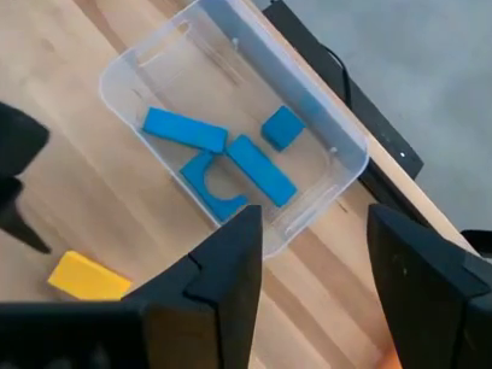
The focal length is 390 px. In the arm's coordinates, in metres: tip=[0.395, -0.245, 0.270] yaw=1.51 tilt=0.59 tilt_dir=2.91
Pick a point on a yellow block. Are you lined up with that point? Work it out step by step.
Yellow block: pixel (80, 277)
Where the gripper would land: (261, 234)
Offset right in the picture ≈ -0.156 m
Offset up in the picture ≈ -0.039 m
Picture right, in the arm's axes = (cos(yaw), sin(yaw)) = (cos(1.51), sin(1.51)) = (0.061, 0.998)
Picture up, in the arm's axes = (-sin(yaw), cos(yaw)) = (-0.998, 0.061)
Move = offset right × picture right + offset up × picture up = -0.156 × (0.061, 0.998) + (-0.039) × (-0.998, 0.061) = (0.029, -0.158) m
New position = tip + move = (0.395, -0.245) + (0.029, -0.158) = (0.424, -0.403) m
Distance to move = √(0.029² + (-0.158)²) = 0.161 m
Lined up (within 0.02 m)? 0.161 ≥ 0.02, so no
